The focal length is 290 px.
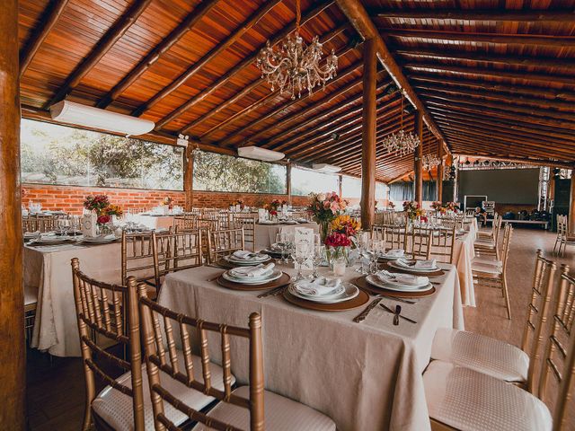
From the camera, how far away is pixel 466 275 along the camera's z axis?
10.9 feet

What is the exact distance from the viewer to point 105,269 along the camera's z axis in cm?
266

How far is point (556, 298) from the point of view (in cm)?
131

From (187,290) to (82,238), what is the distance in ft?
6.15

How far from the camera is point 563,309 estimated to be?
1.27 metres

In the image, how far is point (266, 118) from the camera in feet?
26.3

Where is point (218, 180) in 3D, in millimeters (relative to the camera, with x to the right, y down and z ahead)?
(-2016, -1041, 8617)

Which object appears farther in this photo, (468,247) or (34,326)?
(468,247)

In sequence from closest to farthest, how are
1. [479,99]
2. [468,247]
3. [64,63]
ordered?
[468,247], [64,63], [479,99]

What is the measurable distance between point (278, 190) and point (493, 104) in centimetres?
697

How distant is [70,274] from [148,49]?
3927mm

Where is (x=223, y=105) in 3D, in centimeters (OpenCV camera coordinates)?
(-146, -250, 668)

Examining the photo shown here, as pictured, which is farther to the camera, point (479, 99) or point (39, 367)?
point (479, 99)

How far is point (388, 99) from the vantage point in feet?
27.5

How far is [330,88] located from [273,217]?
3903 millimetres

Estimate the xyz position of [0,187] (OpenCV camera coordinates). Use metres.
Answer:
(-1.22, -0.12, 1.25)

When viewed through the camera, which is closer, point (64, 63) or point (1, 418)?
point (1, 418)

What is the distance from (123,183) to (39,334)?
4.79m

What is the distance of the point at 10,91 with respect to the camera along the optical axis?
1.28 m

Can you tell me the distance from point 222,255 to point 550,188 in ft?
62.8

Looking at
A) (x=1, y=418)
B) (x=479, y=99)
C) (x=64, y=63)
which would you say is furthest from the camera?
(x=479, y=99)

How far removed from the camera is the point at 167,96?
241 inches

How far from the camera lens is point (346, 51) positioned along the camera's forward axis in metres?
5.50
